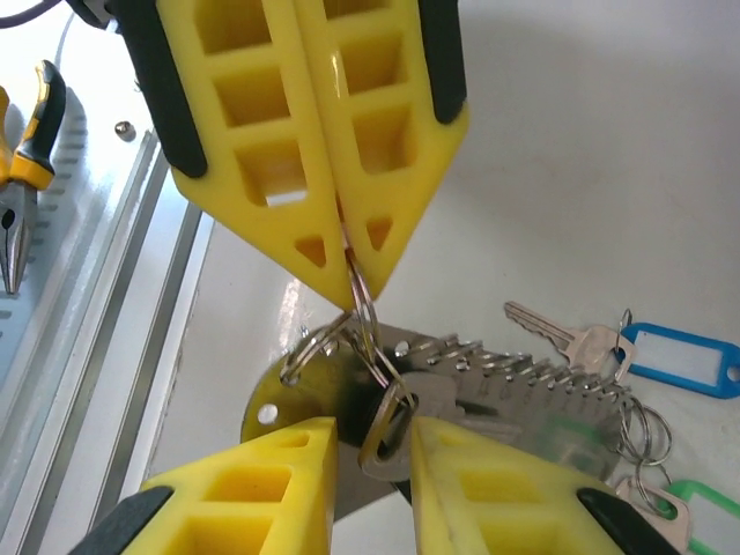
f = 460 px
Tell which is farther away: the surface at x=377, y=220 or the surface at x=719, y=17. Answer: The surface at x=719, y=17
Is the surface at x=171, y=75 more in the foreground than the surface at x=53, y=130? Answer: Yes
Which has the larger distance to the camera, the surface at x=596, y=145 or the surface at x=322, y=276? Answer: The surface at x=596, y=145
